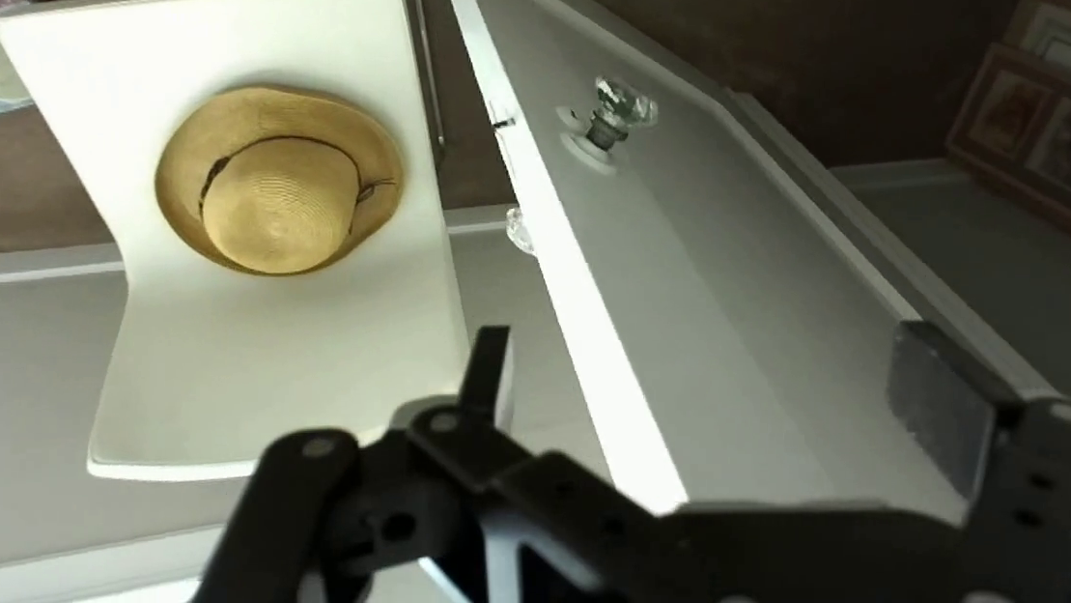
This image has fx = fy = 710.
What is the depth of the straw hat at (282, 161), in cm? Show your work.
True size ≈ 23.3 cm
Edges: (264, 274), (294, 89)
Apparent size = sqrt((294 - 264)^2 + (274 - 89)^2) = 187 px
Depth = focal length * true size / apparent size = 710 * 23.3 / 187 = 88.5 cm
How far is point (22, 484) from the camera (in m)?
0.99
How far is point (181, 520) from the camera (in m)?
0.95
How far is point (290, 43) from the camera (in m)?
0.84
